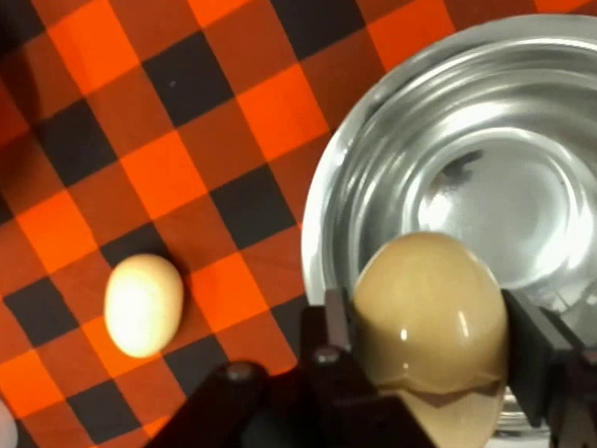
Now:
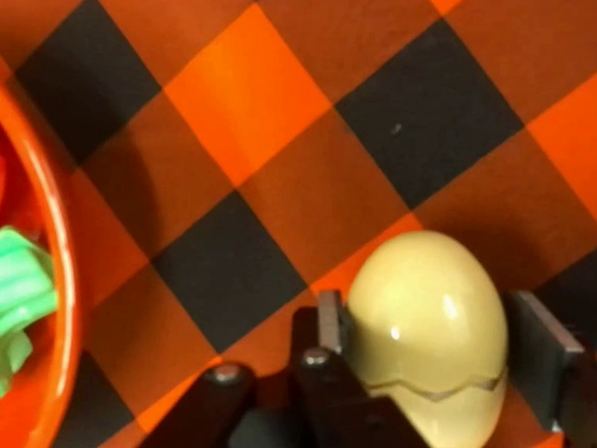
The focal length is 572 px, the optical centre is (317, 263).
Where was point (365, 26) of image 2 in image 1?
[162, 23]
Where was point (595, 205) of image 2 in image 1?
[264, 144]
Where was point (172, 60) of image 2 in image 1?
[53, 12]
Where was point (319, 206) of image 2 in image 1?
[129, 116]
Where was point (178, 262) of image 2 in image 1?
[47, 132]
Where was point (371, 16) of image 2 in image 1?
[166, 19]
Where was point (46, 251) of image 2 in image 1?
out of view
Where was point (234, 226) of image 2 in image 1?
[81, 117]
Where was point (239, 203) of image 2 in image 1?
[85, 105]
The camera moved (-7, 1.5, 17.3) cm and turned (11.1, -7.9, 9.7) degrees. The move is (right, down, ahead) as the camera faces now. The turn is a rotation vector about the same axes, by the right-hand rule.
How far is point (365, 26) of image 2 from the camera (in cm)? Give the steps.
Same point in image 1: (162, 23)
Lens distortion: small
Without the rotation = (162, 23) rotated by (-11.1, 7.9, -9.7) degrees = (224, 170)
Shift in y = 170 − 26 = 144 px
Pixels from centre = 170 − 263 = -93 px
Depth = (focal length × move down − pixels from centre × move ahead) ÷ shift = (572 × 1.5 − (-93) × 17.3) ÷ 144 = (858 − (-1608.9)) ÷ 144 = 2466.9 ÷ 144 = 17.1 cm
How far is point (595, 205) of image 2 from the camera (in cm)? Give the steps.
Same point in image 1: (264, 144)
Lens distortion: small
Without the rotation = (264, 144) rotated by (-11.1, 7.9, -9.7) degrees = (334, 260)
Shift in x = 334 − 595 = -261 px
Pixels from centre = 334 − 317 = 17 px
Depth = (focal length × move right − pixels from centre × move ahead) ÷ shift = (572 × (-7) − 17 × 17.3) ÷ (-261) = (-4004 − 294.1) ÷ (-261) = -4298.1 ÷ (-261) = 16.5 cm
